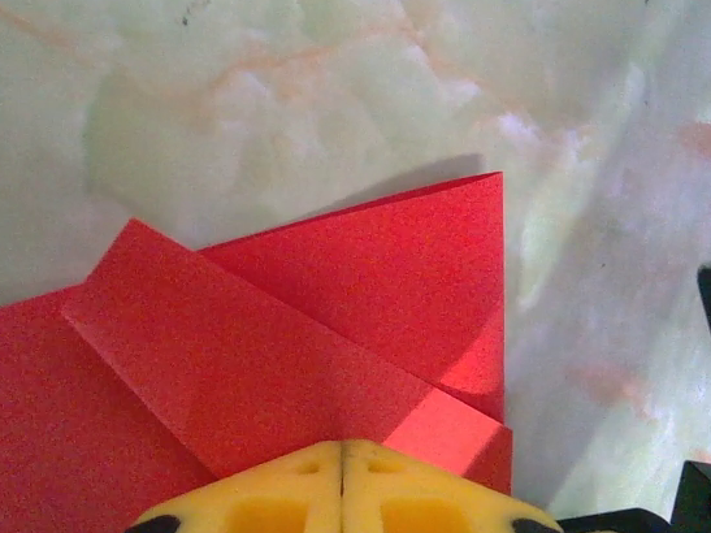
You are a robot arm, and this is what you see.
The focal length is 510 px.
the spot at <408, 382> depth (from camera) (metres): 0.10
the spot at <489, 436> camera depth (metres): 0.12
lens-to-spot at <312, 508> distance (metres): 0.07
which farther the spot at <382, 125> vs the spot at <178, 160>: spot at <382, 125>
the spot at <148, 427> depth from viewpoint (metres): 0.07
